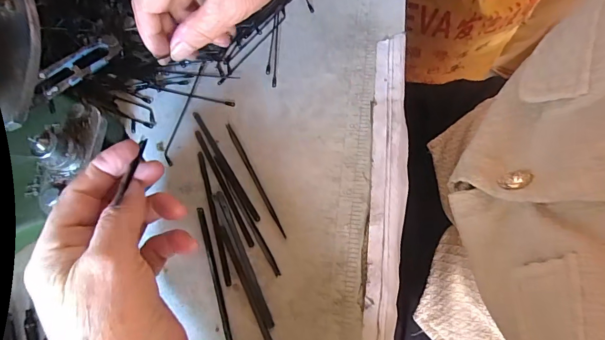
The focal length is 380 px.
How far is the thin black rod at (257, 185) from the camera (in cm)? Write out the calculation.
Edge pixels: (226, 123), (285, 238)
Real size ≈ 9.4 cm
Size in the image = sqrt((285 - 226)^2 + (238 - 123)^2) = 129 px
Depth = focal length * real size / size in the image = 380 * 9.4 / 129 = 27.7 cm
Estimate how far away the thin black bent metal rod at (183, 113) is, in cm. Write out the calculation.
Edge pixels: (200, 63), (167, 163)
Real size ≈ 8.3 cm
Size in the image = sqrt((200 - 167)^2 + (163 - 63)^2) = 105 px
Depth = focal length * real size / size in the image = 380 * 8.3 / 105 = 30.0 cm
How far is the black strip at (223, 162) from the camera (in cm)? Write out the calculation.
Edge pixels: (193, 113), (256, 221)
Real size ≈ 9.3 cm
Size in the image = sqrt((256 - 193)^2 + (221 - 113)^2) = 125 px
Depth = focal length * real size / size in the image = 380 * 9.3 / 125 = 28.3 cm
